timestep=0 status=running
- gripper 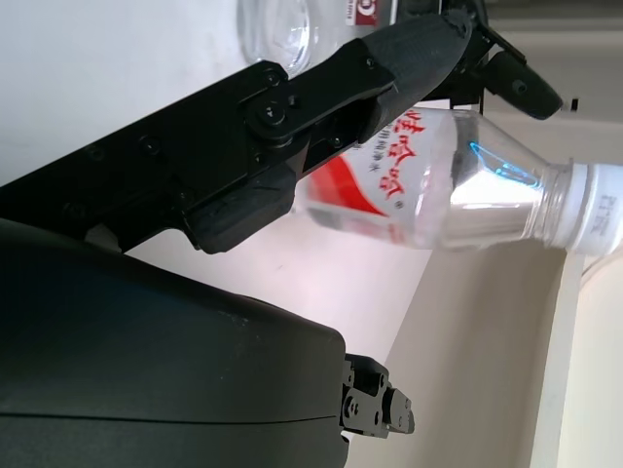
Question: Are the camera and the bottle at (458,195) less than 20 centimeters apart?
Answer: yes

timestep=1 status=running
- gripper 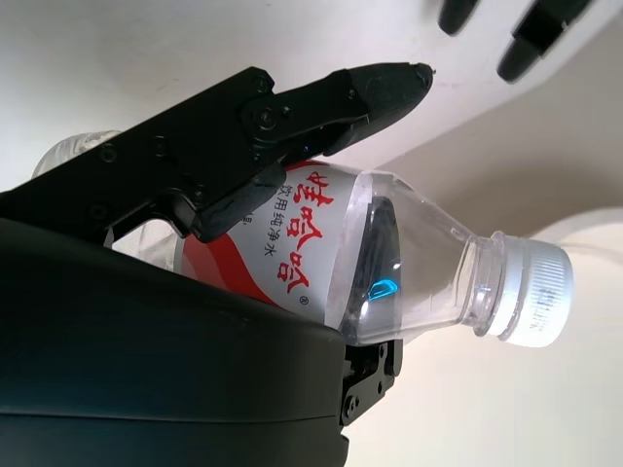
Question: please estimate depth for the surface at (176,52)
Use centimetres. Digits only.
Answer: 20.8

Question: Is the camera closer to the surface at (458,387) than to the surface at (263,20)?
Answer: no

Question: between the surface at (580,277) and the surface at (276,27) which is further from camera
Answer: surface at (580,277)

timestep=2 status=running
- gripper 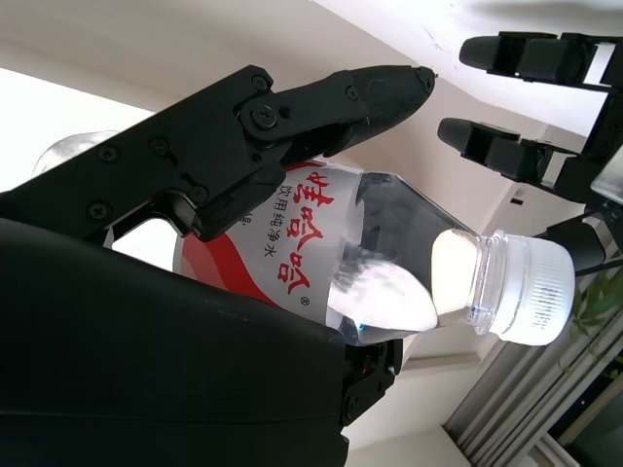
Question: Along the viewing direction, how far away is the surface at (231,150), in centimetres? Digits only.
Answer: 7.7

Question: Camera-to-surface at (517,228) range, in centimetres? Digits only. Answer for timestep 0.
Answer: 13.3

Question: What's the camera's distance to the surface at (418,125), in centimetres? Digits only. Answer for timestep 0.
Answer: 13.4

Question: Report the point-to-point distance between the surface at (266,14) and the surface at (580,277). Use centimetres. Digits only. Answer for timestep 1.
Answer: 106.9

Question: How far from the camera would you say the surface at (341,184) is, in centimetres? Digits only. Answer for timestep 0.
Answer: 14.1

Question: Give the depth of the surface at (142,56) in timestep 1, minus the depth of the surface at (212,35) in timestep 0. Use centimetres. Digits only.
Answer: 2.8

